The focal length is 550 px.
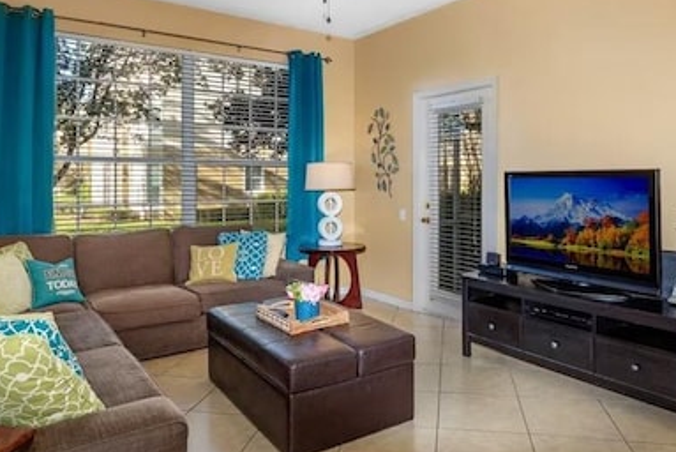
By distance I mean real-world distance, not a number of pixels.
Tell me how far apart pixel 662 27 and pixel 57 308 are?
422cm

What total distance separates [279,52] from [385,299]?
2729 millimetres

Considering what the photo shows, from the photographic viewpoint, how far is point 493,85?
4.27m

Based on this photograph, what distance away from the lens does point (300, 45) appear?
558 centimetres

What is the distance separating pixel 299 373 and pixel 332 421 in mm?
319

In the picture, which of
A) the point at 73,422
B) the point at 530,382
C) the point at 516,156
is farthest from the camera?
the point at 516,156

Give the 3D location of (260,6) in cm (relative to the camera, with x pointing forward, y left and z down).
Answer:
(482, 70, -199)

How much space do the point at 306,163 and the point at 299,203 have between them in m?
0.41

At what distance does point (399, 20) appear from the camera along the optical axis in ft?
17.0

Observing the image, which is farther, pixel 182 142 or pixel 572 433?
pixel 182 142

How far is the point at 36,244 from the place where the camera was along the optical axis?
412 centimetres

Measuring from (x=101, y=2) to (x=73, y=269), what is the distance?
86.8 inches

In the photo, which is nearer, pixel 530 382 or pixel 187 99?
pixel 530 382

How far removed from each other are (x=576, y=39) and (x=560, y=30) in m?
0.15

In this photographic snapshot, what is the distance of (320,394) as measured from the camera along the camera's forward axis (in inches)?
105

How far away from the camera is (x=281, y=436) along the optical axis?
2.69 metres

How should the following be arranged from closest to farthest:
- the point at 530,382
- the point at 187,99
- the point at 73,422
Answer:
1. the point at 73,422
2. the point at 530,382
3. the point at 187,99

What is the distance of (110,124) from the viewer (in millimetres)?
4712

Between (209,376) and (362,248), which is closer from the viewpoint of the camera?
(209,376)

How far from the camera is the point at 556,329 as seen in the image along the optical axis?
3298mm

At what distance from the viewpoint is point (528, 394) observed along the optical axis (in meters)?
3.30

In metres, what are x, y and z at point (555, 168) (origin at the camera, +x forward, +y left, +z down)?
(3.84, -1.57, -0.42)

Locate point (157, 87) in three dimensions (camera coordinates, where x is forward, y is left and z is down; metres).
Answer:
(4.89, 1.60, -1.25)
